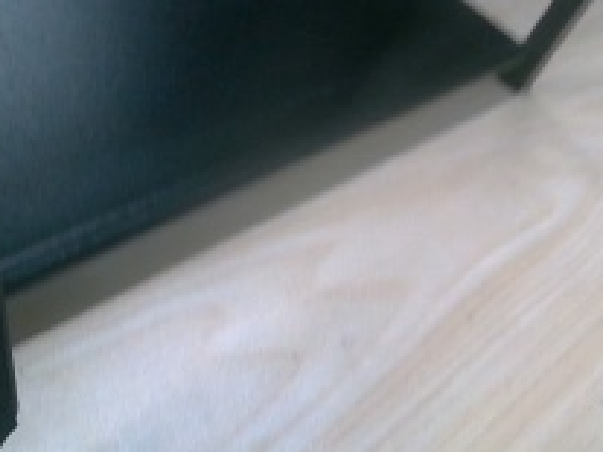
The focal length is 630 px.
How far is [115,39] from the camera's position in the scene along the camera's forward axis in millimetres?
198

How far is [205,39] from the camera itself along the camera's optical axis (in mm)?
209

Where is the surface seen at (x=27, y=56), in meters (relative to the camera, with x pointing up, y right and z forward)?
(0.050, -0.081, 0.183)

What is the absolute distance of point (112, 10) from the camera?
0.208 m

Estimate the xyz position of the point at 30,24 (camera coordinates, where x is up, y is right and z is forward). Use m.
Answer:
(0.063, -0.085, 0.193)

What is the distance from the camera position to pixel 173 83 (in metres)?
0.191

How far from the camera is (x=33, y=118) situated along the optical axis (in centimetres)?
16.7

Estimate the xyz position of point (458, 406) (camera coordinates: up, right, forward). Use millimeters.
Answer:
(-42, 36, 148)

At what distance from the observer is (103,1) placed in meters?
0.210

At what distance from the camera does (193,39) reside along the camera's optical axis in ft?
0.683

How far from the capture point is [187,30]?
21.0 cm

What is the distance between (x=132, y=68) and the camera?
0.190 meters
